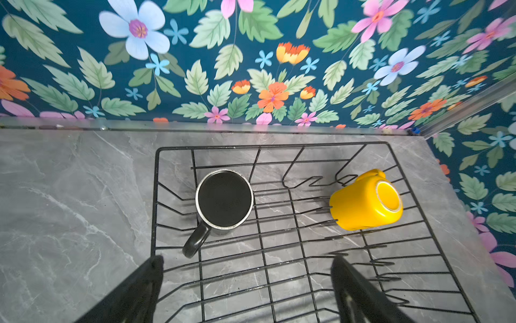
Input: Gripper needs to go left or right to reach the yellow mug @ [365, 201]?
Output: right
Input: fingers to the black mug @ [223, 198] how far
[inches] Round it.
Output: 6 inches
Input: Along the gripper's pointing direction, how far is the fingertip plane from the yellow mug @ [365, 201]? [inches] Round it.
Output: 7 inches
